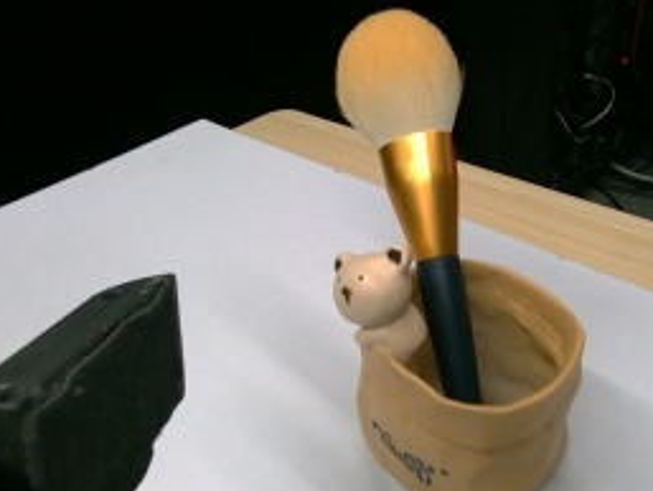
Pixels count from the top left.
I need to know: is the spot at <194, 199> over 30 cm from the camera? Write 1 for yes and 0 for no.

1

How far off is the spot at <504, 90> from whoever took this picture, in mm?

Around 1289 mm

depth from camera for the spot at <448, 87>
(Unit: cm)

Around 20.5 cm

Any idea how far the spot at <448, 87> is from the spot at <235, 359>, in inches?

Around 7.1 in

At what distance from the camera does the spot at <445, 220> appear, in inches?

Around 7.9 in

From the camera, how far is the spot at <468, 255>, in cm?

Around 34.0 cm

